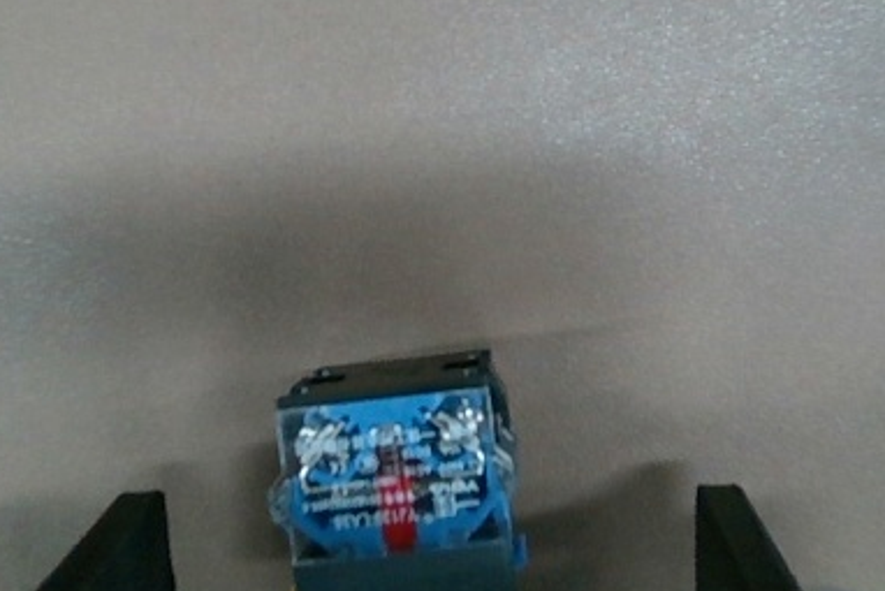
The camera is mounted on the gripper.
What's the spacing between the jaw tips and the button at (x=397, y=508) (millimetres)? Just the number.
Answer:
31
